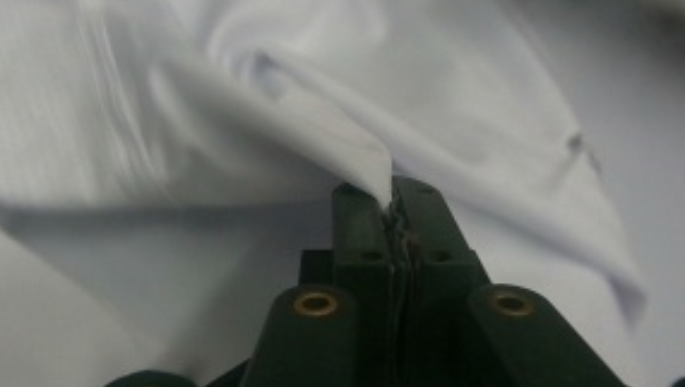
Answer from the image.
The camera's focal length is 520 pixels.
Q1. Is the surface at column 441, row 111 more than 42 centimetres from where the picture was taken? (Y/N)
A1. N

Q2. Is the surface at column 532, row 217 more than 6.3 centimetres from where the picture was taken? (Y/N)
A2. Y

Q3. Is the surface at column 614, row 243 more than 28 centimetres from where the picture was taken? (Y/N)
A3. N

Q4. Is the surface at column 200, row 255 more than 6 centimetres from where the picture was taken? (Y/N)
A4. Y

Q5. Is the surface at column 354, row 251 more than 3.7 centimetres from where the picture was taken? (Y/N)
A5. Y

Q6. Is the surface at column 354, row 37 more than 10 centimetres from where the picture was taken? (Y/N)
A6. Y

